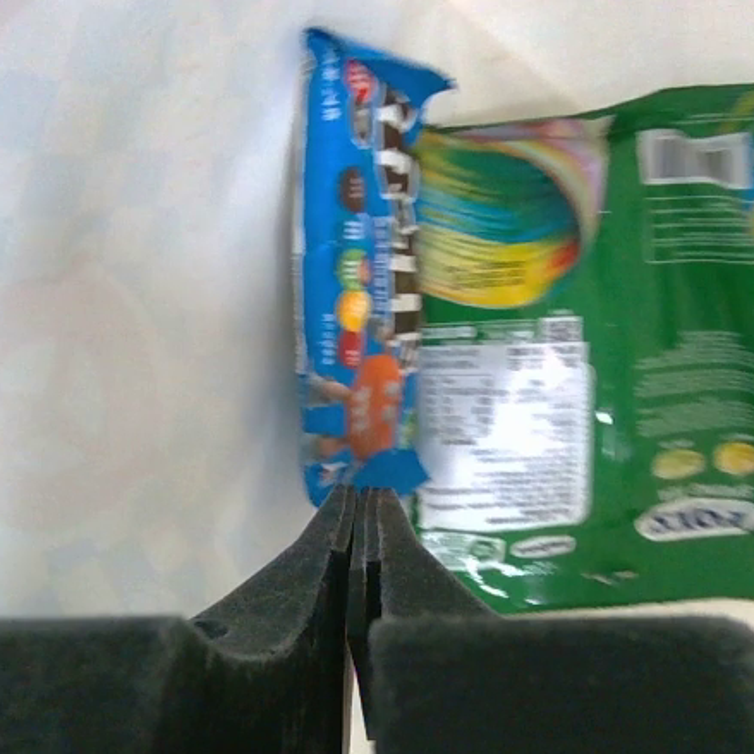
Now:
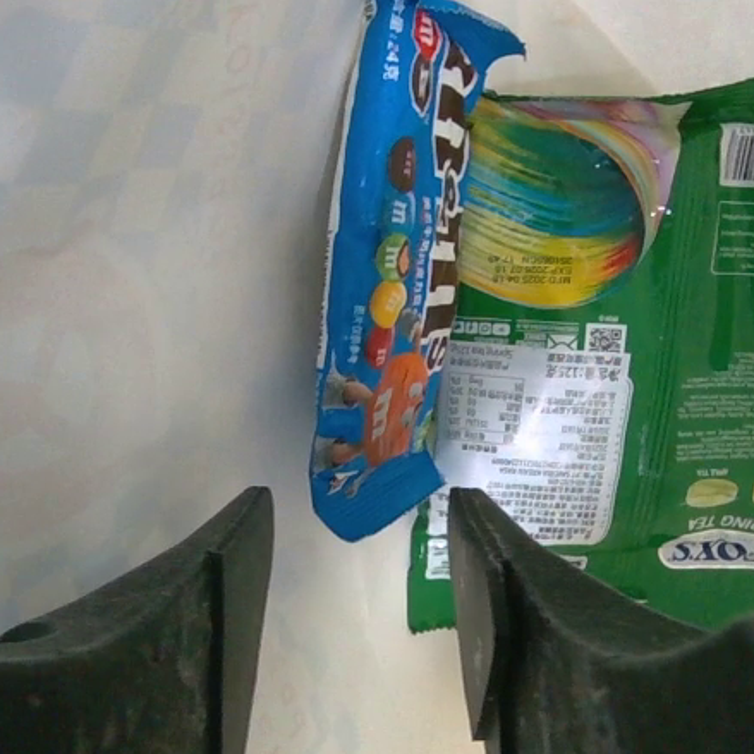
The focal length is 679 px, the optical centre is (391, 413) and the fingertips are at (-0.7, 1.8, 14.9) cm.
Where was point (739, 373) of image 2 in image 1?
[687, 351]
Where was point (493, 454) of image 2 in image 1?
[472, 446]
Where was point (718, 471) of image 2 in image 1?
[681, 443]
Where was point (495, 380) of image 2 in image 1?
[465, 378]
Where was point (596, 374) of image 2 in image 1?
[557, 363]
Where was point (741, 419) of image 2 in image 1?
[695, 393]
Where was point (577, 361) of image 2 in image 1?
[538, 353]
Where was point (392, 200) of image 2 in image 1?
[345, 220]
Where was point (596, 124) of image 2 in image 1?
[530, 143]
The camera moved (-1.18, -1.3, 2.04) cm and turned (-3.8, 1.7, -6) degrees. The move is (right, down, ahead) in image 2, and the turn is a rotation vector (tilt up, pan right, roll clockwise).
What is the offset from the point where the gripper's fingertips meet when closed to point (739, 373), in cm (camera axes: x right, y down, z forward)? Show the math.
Same point in image 1: (687, 351)
Lens distortion: small
Without the rotation = (687, 351) rotated by (3.8, -1.7, 6) degrees = (672, 337)
Shift in x = 672 − 739 = -67 px
Pixels from centre = 672 − 391 = 281 px
Depth = (focal length × move right − pixels from centre × move ahead) / shift = (679 × (-1.18) − 281 × 2.04) / (-67) = (-801.22 − 573.24) / (-67) = -1374.46 / (-67) = 20.5 cm
Right of the camera = (x − centre x) × depth / focal length = (739 − 391) × 20.5 / 679 = 10.5 cm
Down from the camera = (y − centre y) × depth / focal length = (373 − 413) × 20.5 / 679 = -1.2 cm
From the fingertips = (right, down, depth) − fingertips = (10.5, -1.2, 20.5) − (-0.7, 1.8, 14.9) = (11.2, -3.0, 5.6) cm
Between the fingers? no
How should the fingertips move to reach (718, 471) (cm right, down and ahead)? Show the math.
Same point in image 1: (681, 443)
Lens distortion: small
Without the rotation = (681, 443) rotated by (3.8, -1.7, 6) degrees = (655, 427)
Shift in x = 655 − 718 = -63 px
Pixels from centre = 655 − 391 = 264 px
Depth = (focal length × move right − pixels from centre × move ahead) / shift = (679 × (-1.18) − 264 × 2.04) / (-63) = (-801.22 − 538.56) / (-63) = -1339.78 / (-63) = 21.3 cm
Right of the camera = (x − centre x) × depth / focal length = (718 − 391) × 21.3 / 679 = 10.3 cm
Down from the camera = (y − centre y) × depth / focal length = (471 − 413) × 21.3 / 679 = 1.8 cm
From the fingertips = (right, down, depth) − fingertips = (10.3, 1.8, 21.3) − (-0.7, 1.8, 14.9) = (11.0, 0.0, 6.4) cm
Between the fingers? no
